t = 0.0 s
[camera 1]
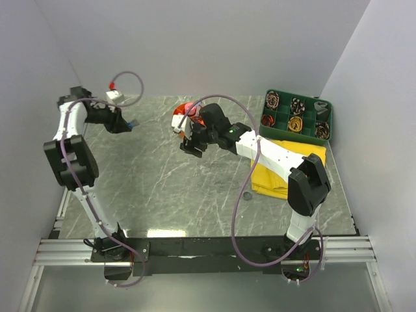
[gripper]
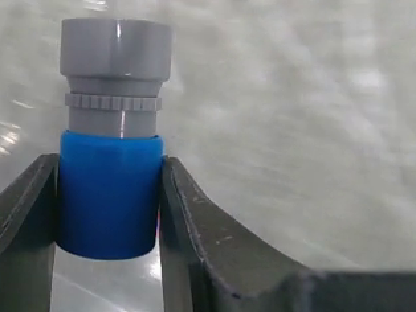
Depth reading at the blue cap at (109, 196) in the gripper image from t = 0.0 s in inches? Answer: Approx. 4.9 inches.
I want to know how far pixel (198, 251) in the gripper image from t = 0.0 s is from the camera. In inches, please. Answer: Approx. 3.3 inches.
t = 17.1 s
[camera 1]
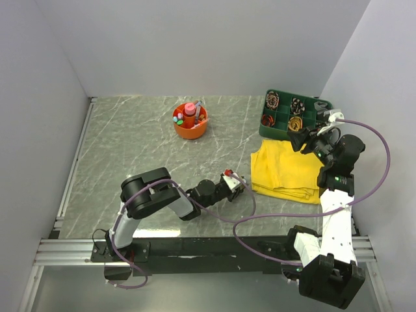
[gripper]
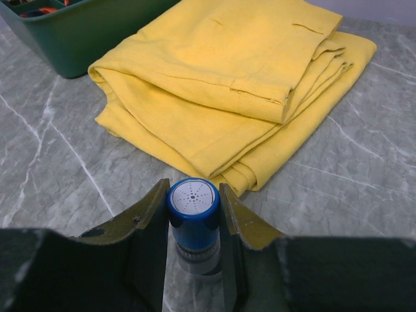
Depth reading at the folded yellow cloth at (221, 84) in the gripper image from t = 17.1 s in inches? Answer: Approx. 9.8 inches.
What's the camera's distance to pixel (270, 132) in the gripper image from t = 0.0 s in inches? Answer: Approx. 12.6 inches.
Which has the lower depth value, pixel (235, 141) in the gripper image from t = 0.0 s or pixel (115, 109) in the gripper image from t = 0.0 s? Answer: Pixel (115, 109) in the gripper image from t = 0.0 s.
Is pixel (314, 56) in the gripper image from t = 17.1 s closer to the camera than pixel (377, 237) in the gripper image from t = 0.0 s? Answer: Yes.
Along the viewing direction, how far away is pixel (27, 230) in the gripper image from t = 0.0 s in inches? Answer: Approx. 3.4 inches.
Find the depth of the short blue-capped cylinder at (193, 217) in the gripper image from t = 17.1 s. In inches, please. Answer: Approx. 3.6 inches.
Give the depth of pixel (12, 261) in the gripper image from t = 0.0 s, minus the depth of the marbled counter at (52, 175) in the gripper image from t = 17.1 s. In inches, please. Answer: -6.8 inches.
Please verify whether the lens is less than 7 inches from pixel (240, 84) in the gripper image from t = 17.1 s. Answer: No.
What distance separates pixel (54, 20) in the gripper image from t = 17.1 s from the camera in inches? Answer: Approx. 11.0 inches.
